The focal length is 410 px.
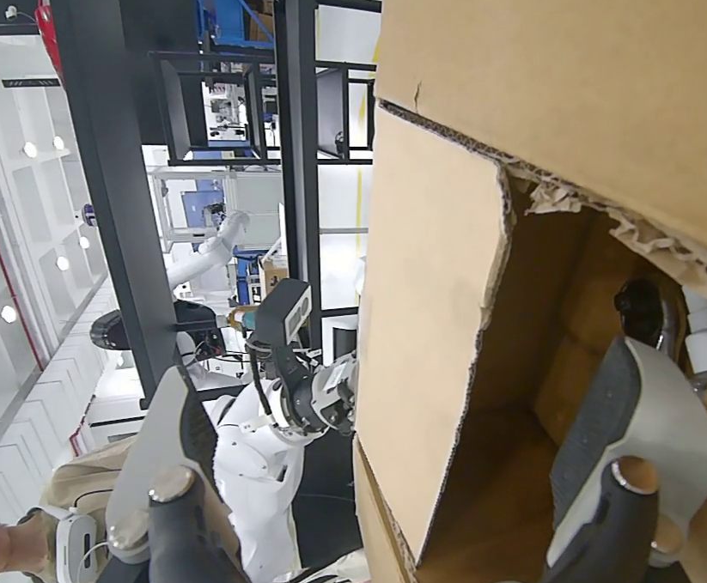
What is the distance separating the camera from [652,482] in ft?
0.204

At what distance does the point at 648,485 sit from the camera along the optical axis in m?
0.062

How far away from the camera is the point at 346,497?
98.5 cm

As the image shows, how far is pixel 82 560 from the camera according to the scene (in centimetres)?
93.9

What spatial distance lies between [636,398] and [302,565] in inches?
43.18

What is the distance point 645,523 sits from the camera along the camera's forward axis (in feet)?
0.192

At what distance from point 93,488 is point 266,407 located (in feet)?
2.786

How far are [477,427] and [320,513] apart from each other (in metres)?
0.781

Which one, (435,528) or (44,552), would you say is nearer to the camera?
(435,528)

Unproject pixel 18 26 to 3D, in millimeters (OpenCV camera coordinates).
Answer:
(-2470, -1953, 3282)

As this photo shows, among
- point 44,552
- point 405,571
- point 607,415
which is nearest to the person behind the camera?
point 607,415

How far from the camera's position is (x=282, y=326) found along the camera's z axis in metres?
0.366

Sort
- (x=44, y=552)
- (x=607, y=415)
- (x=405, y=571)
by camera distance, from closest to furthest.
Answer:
(x=607, y=415)
(x=405, y=571)
(x=44, y=552)

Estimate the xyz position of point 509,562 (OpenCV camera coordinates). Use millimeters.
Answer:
(92, 164, 230)

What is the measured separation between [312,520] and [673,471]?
1037 mm

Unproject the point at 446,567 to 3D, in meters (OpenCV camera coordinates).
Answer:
(0.053, 0.165, 0.232)

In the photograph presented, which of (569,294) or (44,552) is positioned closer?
(569,294)

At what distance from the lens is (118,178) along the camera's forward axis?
2.677 feet

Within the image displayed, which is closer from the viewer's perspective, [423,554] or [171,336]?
[423,554]

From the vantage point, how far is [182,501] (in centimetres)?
7.7

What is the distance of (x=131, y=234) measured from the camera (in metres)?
0.851

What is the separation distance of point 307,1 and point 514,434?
2.237ft
